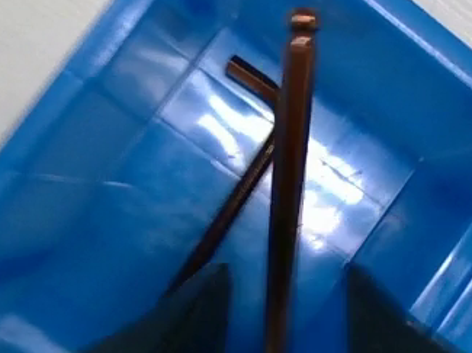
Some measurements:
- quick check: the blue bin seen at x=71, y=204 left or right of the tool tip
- Left
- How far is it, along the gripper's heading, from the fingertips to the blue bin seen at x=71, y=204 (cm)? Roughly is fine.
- 8 centimetres
